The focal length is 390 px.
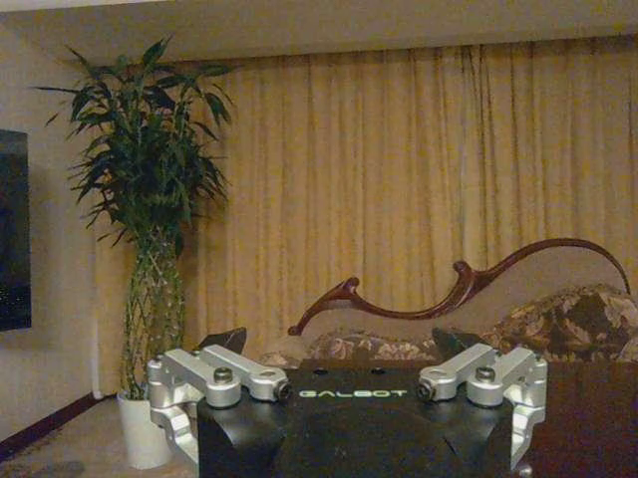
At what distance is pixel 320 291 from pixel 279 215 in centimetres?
57.2

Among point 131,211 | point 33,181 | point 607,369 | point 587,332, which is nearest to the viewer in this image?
point 607,369

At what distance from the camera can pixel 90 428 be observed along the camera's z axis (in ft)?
7.597

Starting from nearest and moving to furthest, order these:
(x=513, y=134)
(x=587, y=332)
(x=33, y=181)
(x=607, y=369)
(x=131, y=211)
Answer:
(x=607, y=369) → (x=587, y=332) → (x=131, y=211) → (x=33, y=181) → (x=513, y=134)

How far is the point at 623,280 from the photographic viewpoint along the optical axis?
6.291ft

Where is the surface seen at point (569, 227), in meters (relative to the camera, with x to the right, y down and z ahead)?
(1.585, -0.104, 2.476)

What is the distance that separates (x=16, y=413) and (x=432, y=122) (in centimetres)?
294.2

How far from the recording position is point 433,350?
174.1 cm

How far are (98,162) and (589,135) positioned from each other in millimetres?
2868

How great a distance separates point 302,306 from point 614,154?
86.96 inches

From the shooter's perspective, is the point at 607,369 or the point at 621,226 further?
the point at 621,226

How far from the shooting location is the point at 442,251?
250.9 cm

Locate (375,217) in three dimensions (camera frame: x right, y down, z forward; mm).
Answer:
(357, -172, 2567)

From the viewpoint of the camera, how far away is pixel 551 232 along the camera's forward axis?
8.080 ft

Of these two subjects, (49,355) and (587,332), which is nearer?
(587,332)

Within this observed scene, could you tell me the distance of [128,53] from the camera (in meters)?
2.421

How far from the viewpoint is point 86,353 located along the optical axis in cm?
263.5

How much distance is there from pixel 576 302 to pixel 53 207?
2877mm

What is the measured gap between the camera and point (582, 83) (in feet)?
8.118

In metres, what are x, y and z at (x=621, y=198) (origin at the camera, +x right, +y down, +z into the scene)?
(1.892, -0.284, 2.443)

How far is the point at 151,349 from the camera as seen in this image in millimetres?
2095

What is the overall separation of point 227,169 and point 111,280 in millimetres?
1115

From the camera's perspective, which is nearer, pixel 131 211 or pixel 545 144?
pixel 131 211
